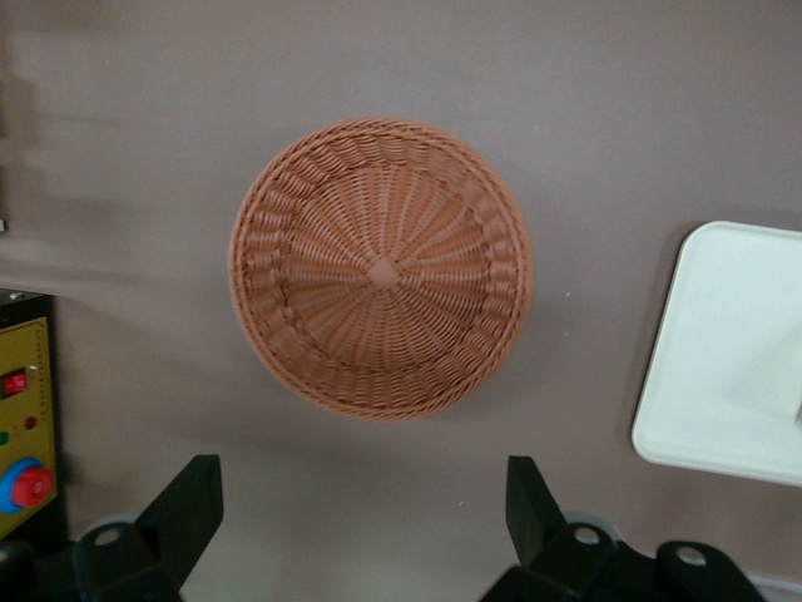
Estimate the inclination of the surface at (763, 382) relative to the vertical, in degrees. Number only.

89

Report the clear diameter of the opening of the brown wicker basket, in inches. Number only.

10.8

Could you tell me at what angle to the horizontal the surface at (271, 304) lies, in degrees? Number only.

56

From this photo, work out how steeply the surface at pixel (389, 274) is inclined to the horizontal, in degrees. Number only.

1

